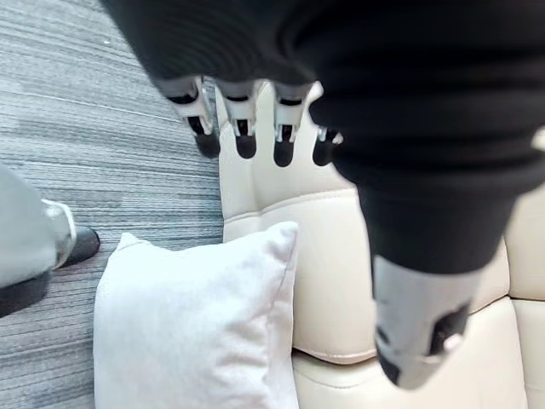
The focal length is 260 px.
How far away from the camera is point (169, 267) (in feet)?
0.915

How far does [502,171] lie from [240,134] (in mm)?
155

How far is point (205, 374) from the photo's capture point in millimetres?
217

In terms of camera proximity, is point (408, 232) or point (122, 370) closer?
point (408, 232)

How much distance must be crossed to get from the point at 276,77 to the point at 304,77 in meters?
0.011

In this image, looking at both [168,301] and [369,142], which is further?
[168,301]

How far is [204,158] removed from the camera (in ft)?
1.688

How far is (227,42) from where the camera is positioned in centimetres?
6.1

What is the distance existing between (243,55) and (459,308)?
0.079m

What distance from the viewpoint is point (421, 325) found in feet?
0.203

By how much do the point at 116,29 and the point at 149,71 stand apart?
0.534m

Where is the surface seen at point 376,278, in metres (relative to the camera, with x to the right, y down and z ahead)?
(0.025, 0.017, 0.065)

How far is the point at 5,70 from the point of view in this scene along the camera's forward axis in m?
0.372

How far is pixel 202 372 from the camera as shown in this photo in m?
0.218

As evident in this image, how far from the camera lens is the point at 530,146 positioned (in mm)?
44

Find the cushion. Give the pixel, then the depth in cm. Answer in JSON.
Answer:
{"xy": [186, 324], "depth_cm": 23.3}

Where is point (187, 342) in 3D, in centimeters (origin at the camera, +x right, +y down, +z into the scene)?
(-8.1, 11.5, 22.8)

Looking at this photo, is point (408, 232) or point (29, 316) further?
point (29, 316)
